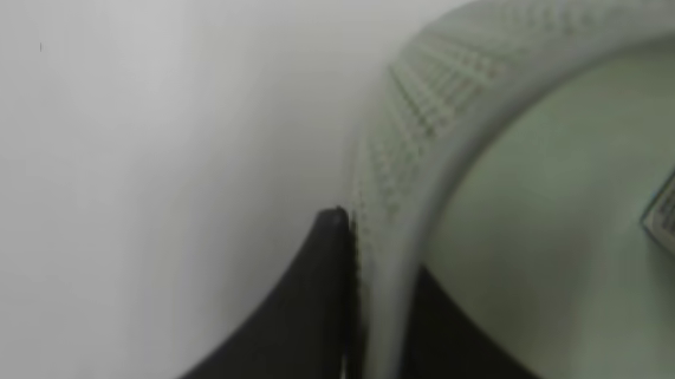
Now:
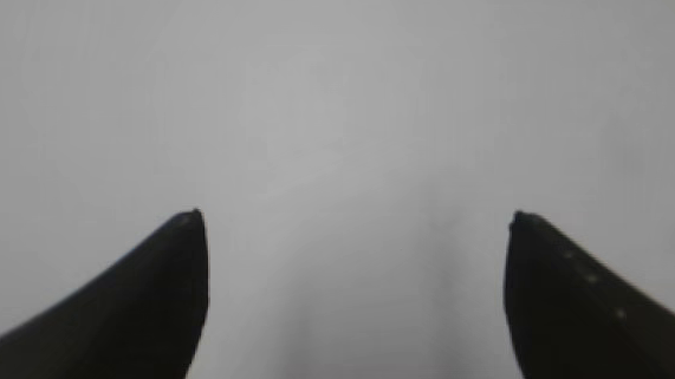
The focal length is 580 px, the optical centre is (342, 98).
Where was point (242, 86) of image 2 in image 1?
out of view
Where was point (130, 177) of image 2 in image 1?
out of view
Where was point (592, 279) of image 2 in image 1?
on the gripper
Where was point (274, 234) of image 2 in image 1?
out of view
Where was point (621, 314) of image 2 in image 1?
on the gripper
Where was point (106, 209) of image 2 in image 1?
out of view
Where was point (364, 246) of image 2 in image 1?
out of view
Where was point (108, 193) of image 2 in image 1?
out of view
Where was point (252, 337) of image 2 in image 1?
out of view
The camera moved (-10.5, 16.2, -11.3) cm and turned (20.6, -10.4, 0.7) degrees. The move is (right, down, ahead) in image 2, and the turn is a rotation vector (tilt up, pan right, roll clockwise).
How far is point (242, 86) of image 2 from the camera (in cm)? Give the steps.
In image 1: out of view, so can't triangulate
Estimated depth: about 32.5 cm
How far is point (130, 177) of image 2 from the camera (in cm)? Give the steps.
In image 1: out of view, so can't triangulate
Estimated depth: about 30.7 cm
